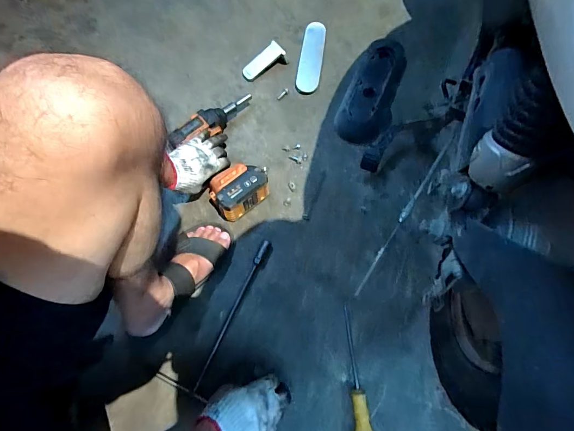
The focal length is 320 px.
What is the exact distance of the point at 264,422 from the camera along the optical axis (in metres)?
0.47

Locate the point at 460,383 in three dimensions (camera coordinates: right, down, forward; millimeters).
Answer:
(205, 201, 405)

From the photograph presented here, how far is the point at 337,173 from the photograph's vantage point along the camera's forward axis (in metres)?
0.72

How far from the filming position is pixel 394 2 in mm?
915

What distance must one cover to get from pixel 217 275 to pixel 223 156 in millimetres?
244

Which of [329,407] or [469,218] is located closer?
[469,218]

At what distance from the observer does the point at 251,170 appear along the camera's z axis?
2.079 ft

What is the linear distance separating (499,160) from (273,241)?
428 mm

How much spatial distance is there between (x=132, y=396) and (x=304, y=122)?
657 millimetres

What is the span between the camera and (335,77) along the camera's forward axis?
2.688 ft

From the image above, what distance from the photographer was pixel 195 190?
2.040 ft

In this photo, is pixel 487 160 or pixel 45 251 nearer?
pixel 45 251

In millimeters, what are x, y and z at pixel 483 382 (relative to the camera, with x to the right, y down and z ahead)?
(217, 186, 379)

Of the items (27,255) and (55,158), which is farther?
(27,255)

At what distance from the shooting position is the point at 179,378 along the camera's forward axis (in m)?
0.56

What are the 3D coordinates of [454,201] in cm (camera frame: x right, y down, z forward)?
(18.2, -1.5, 37.1)

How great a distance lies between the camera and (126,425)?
0.53 meters

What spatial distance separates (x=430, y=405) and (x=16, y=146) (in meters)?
0.67

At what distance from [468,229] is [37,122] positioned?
0.40 meters

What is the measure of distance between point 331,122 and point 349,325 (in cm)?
44.4

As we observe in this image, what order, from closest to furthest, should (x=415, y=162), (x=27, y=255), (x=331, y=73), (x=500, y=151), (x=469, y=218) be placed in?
(x=27, y=255), (x=500, y=151), (x=469, y=218), (x=415, y=162), (x=331, y=73)

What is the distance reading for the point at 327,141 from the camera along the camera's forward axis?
745 millimetres

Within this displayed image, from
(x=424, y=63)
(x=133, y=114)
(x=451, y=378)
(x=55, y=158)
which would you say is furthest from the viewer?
(x=424, y=63)
